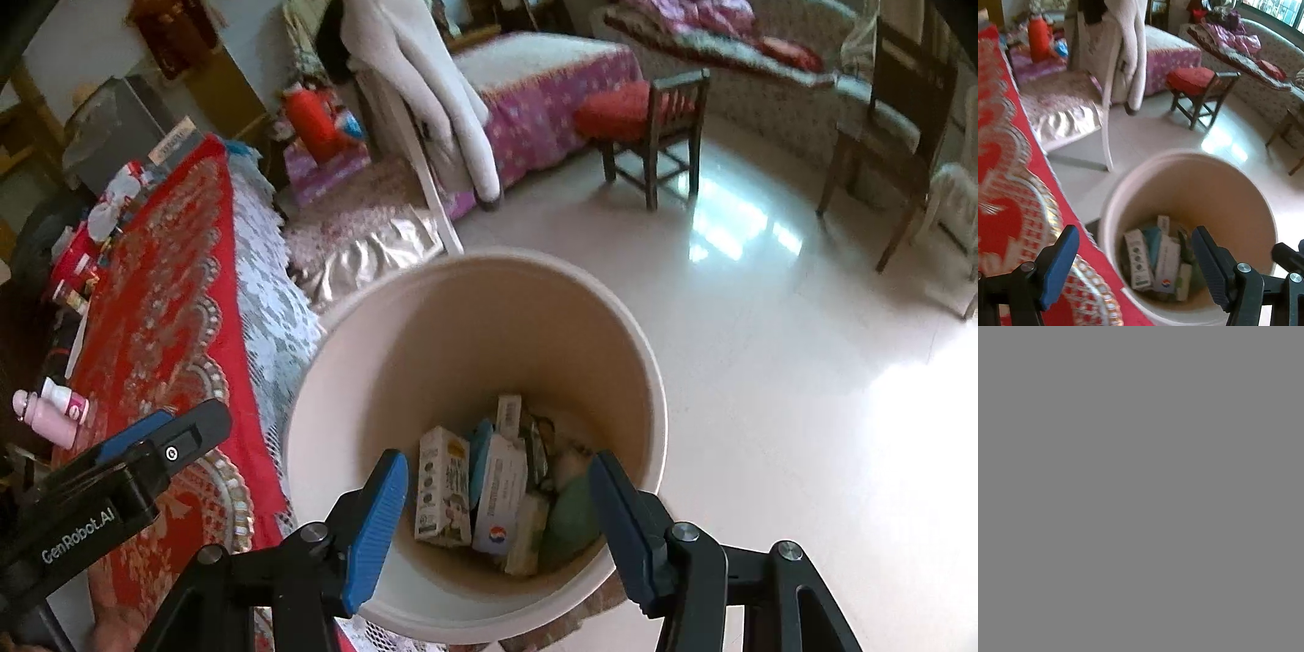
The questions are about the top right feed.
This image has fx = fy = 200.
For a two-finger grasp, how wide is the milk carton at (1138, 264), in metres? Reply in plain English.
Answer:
The breadth of the milk carton at (1138, 264) is about 0.037 m.
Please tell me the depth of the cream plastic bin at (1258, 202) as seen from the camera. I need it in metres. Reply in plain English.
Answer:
Looking through the camera, the cream plastic bin at (1258, 202) is about 0.270 m away.
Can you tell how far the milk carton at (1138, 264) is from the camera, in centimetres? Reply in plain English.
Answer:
Measured from the camera, the milk carton at (1138, 264) is 33.6 cm away.
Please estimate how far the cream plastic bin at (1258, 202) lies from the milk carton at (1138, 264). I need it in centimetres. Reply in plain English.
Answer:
Going straight from the cream plastic bin at (1258, 202) to the milk carton at (1138, 264) covers 23.7 cm.
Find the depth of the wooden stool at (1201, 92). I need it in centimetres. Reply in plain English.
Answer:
The camera is separated from the wooden stool at (1201, 92) by 110.3 cm.
